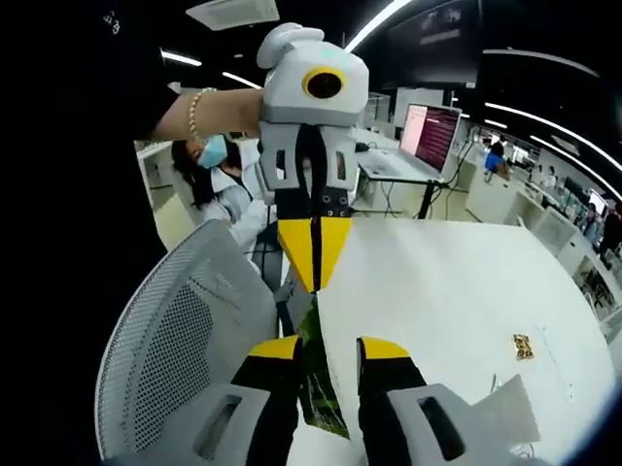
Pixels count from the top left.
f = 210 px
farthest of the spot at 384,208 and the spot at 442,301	spot at 384,208
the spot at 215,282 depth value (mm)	226
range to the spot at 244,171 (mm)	762
